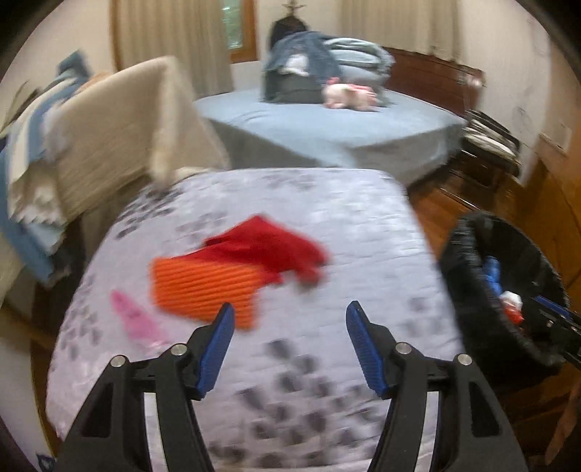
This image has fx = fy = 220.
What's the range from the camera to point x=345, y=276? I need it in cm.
26

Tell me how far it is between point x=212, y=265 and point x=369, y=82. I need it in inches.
57

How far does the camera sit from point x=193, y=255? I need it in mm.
260

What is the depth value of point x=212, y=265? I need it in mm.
226

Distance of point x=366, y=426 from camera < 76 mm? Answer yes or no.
No.

